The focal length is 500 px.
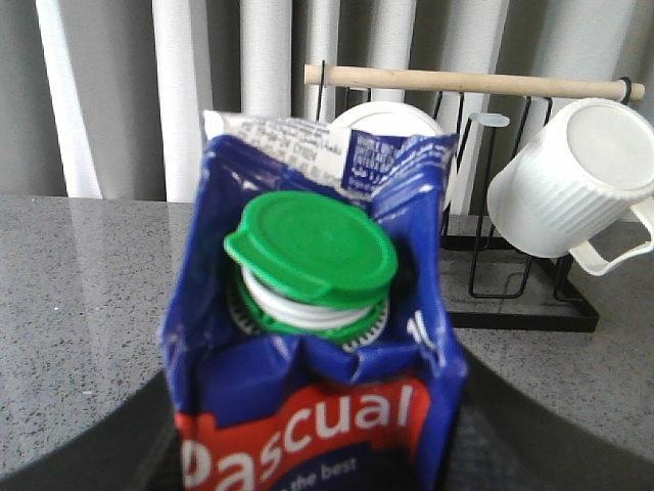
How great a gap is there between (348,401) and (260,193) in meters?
0.046

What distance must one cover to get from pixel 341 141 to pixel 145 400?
0.248 feet

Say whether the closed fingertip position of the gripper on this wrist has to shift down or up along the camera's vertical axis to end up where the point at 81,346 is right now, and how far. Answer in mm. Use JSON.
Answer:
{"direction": "down", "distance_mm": 48}

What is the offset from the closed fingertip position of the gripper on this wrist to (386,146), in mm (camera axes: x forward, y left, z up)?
(13, -16, 53)

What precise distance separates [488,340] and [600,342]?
0.278ft

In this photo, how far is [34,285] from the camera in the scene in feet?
1.314

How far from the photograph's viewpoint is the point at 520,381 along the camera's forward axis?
1.097 ft

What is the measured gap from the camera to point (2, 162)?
0.541m

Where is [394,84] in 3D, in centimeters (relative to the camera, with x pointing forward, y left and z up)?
(36.0, -4.8, 10.0)

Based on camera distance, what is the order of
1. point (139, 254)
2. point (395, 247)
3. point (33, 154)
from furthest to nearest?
point (33, 154), point (139, 254), point (395, 247)

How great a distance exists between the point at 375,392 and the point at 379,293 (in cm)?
1.8

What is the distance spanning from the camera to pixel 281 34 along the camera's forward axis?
470 millimetres

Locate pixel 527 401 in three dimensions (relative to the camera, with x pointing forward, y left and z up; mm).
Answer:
(77, -30, -27)

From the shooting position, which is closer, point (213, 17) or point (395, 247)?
point (395, 247)

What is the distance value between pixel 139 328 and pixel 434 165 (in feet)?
0.994

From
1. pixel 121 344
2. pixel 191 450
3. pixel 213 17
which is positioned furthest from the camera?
pixel 213 17

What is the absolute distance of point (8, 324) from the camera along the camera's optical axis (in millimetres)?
358

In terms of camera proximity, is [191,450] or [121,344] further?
[121,344]

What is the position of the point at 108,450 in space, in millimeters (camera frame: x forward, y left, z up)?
(66, 28, -29)

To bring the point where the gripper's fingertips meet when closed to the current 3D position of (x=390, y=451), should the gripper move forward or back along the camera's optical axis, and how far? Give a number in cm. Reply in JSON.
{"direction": "back", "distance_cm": 2.0}

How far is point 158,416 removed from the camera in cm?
7.5

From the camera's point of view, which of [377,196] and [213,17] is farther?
[213,17]

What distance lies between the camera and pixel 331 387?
87 millimetres

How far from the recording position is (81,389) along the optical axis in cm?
30.8

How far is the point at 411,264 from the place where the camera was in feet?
0.332

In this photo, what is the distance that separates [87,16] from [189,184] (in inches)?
7.19

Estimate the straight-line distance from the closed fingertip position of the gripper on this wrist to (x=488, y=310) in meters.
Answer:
0.306
